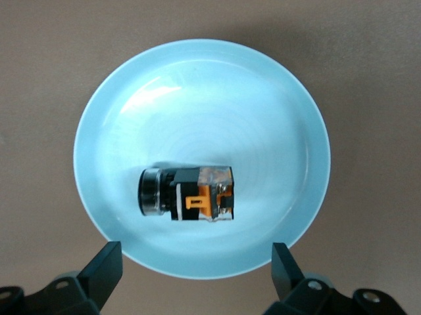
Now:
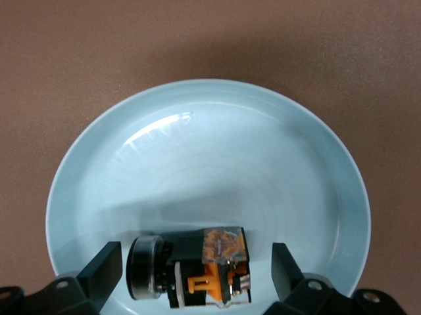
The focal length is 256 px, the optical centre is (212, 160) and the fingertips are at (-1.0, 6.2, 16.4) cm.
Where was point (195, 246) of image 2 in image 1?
[192, 173]
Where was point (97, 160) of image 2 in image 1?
[115, 104]
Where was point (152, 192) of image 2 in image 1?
[159, 134]
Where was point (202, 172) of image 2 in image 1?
[200, 120]
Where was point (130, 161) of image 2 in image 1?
[142, 107]
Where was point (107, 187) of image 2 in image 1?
[122, 128]
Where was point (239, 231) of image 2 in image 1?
[227, 169]
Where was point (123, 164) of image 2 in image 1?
[136, 109]
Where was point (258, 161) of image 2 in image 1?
[247, 113]
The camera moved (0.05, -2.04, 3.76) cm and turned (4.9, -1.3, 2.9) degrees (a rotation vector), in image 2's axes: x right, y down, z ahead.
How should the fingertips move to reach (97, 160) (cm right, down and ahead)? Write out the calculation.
Same point in image 1: (115, 104)
Lens distortion: small
With the camera's turn undone = (115, 104) rotated by (-4.9, 1.3, -2.9) degrees = (121, 132)
Shift in y = 132 - 160 = -28 px
Pixels from centre = 132 - 160 = -28 px
Depth = (focal length * move down - pixels from centre * move ahead) / shift = (256 * (-2.04) - (-28) * 3.76) / (-28) = (-522.24 - (-105.28)) / (-28) = -416.96 / (-28) = 14.9 cm
Right of the camera = (x - centre x) * depth / focal length = (97 - 212) * 14.9 / 256 = -6.7 cm
Down from the camera = (y - centre y) * depth / focal length = (160 - 160) * 14.9 / 256 = 0.0 cm
Offset = (right, down, depth) - fingertips = (-6.7, 0.0, 14.9) - (-1.0, 6.2, 16.4) = (-5.7, -6.2, -1.5) cm
Between the fingers? no
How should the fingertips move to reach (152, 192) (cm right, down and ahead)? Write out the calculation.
Same point in image 1: (159, 134)
Lens distortion: small
With the camera's turn undone = (159, 134) rotated by (-4.9, 1.3, -2.9) degrees = (165, 159)
Shift in y = 159 - 192 = -33 px
Pixels from centre = 159 - 160 = -1 px
Depth = (focal length * move down - pixels from centre * move ahead) / shift = (256 * (-2.04) - (-1) * 3.76) / (-33) = (-522.24 - (-3.76)) / (-33) = -518.48 / (-33) = 15.7 cm
Right of the camera = (x - centre x) * depth / focal length = (152 - 212) * 15.7 / 256 = -3.7 cm
Down from the camera = (y - centre y) * depth / focal length = (192 - 160) * 15.7 / 256 = 2.0 cm
Offset = (right, down, depth) - fingertips = (-3.7, 2.0, 15.7) - (-1.0, 6.2, 16.4) = (-2.7, -4.2, -0.7) cm
Between the fingers? no
